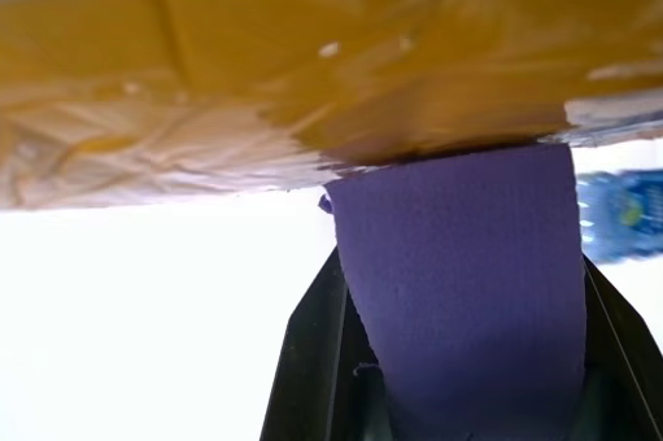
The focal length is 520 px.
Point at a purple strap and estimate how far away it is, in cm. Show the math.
Pixel: (461, 247)
Endpoints: (367, 333), (582, 299)
Apparent size = sqrt((582 - 367)^2 + (333 - 299)^2) = 218 px
Real size: about 2.6 cm
Distance = focal length * real size / apparent size = 520 * 2.6 / 218 = 6.2 cm
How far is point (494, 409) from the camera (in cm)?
6.4
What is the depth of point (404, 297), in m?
0.06
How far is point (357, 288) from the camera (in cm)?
6.1
